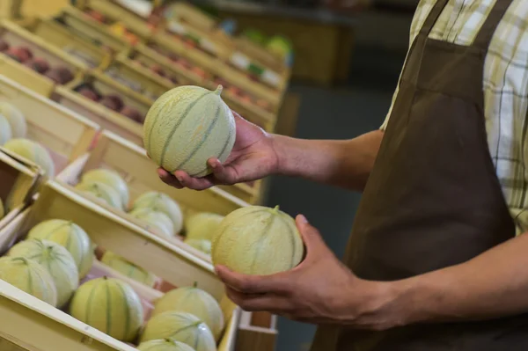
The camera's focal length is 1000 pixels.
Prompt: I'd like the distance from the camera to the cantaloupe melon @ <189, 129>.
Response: 1.40 m

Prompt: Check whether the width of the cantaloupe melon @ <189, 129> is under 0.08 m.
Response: no

